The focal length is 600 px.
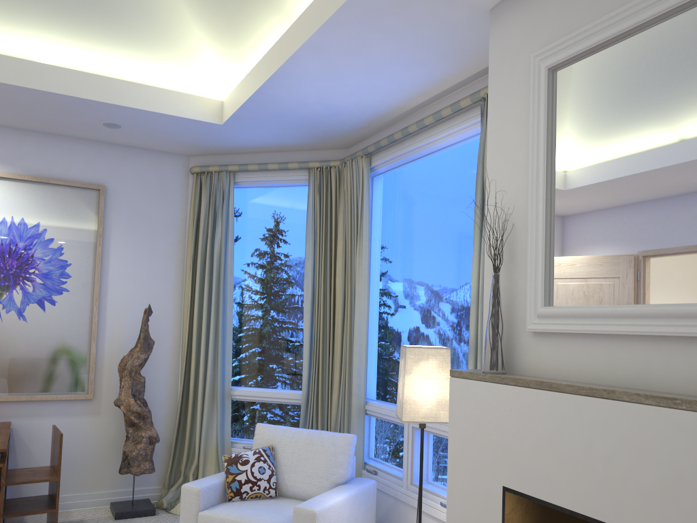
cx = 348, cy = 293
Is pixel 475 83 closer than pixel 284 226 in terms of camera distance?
Yes

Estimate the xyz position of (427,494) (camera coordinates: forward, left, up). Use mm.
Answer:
(3140, -410, -1042)

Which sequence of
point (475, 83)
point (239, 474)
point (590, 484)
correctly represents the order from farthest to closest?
point (239, 474) > point (475, 83) > point (590, 484)

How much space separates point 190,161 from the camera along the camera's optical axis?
4462 millimetres

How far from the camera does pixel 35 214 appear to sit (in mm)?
3965

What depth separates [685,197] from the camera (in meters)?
1.55

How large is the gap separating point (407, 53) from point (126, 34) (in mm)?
1695

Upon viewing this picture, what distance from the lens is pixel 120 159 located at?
424cm

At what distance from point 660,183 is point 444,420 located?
1.30 metres

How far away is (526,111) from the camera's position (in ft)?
6.86

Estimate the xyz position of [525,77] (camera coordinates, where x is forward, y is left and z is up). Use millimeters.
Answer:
(2107, -618, 755)

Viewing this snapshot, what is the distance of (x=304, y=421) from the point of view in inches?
160

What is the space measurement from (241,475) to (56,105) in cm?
236

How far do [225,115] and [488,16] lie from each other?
185 cm

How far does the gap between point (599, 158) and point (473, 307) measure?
3.53ft

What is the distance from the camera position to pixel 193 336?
4269mm

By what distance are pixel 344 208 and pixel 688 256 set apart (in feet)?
8.71

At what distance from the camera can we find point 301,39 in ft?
8.68

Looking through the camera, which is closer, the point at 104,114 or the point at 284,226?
the point at 104,114

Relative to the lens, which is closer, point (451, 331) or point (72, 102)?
point (451, 331)

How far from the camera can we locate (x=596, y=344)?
5.84 feet

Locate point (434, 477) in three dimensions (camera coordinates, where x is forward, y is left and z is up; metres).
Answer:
(3.10, -0.44, -0.94)

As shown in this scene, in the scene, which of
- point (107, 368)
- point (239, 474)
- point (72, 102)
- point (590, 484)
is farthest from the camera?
point (107, 368)
